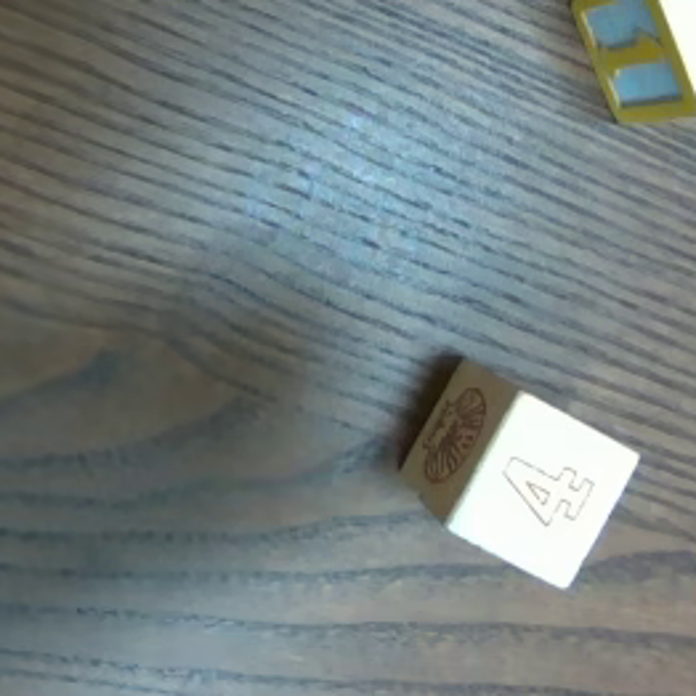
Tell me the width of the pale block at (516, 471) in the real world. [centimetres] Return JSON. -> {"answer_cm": 3.8}
